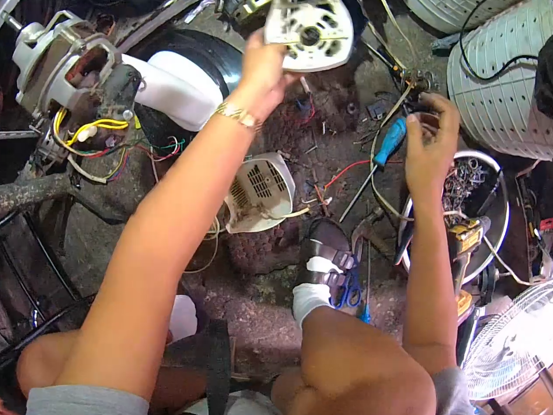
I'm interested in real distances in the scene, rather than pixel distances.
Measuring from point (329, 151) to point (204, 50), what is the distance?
1.092 ft

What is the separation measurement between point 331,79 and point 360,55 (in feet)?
0.286

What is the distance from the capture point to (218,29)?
1.614 ft

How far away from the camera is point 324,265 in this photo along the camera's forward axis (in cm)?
53.4

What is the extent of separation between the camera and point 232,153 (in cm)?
28.7

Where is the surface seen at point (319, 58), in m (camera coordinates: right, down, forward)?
(0.060, -0.195, 0.315)

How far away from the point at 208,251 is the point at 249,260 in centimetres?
9.4

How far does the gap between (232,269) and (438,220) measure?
1.506ft

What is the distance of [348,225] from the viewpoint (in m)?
0.551

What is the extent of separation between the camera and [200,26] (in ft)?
1.611

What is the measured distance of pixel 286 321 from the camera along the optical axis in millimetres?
646

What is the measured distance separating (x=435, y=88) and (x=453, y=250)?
0.302 metres

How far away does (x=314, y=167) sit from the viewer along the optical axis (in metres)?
0.542

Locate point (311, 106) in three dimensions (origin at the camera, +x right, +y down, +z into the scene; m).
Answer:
(0.071, -0.200, 0.510)

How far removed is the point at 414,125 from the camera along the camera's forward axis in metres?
0.293

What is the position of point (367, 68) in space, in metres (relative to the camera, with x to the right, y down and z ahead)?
(0.196, -0.286, 0.490)

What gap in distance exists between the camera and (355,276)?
0.592 m
